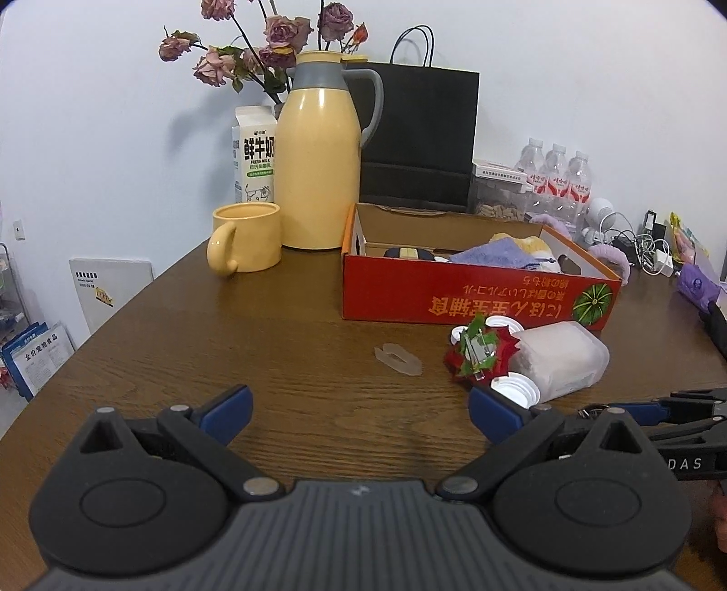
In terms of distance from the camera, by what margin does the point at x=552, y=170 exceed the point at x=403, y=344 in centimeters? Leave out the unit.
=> 32
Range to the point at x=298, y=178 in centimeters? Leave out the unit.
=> 46
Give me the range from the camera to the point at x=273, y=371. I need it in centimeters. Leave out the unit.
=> 27
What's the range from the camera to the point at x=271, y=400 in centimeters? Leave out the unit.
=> 24
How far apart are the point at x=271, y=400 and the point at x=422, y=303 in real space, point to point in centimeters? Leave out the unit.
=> 17
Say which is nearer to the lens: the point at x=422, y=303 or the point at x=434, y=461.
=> point at x=434, y=461
